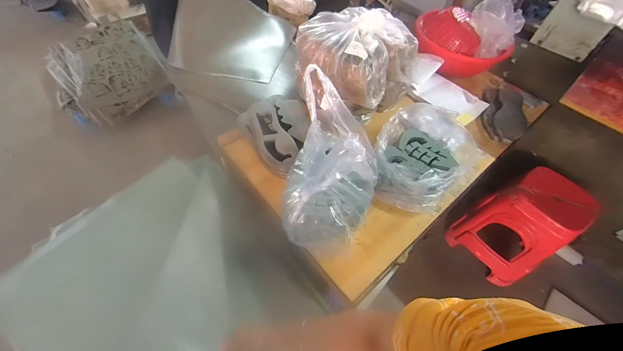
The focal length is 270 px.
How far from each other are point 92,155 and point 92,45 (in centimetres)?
90.7

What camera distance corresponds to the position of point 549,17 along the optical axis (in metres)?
1.07

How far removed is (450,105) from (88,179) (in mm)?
2362

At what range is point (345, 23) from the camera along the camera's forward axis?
880 millimetres

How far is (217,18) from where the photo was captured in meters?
1.69

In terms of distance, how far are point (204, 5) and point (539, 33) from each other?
1756mm

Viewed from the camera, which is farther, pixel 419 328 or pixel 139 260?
pixel 139 260

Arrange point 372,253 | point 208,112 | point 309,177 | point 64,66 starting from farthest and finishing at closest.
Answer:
point 64,66, point 208,112, point 372,253, point 309,177

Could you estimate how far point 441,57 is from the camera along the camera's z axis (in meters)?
1.16

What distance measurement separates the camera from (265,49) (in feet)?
5.95

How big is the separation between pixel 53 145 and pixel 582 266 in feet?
11.06

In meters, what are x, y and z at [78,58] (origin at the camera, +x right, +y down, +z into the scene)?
(-1.722, -0.865, 2.003)

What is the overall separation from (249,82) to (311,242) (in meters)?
1.19

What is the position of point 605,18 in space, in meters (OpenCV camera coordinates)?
(1.020, -0.542, 0.924)

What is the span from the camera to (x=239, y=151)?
2.773 ft

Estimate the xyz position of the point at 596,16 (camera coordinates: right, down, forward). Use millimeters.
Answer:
(996, -554, 931)

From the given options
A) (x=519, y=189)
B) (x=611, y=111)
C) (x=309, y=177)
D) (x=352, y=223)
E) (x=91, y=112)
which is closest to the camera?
(x=309, y=177)

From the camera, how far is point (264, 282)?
2.602ft

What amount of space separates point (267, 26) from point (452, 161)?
151.6 cm

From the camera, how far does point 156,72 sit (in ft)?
6.47

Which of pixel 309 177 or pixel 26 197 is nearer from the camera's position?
pixel 309 177

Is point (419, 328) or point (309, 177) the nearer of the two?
point (419, 328)

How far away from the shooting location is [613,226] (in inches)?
48.82
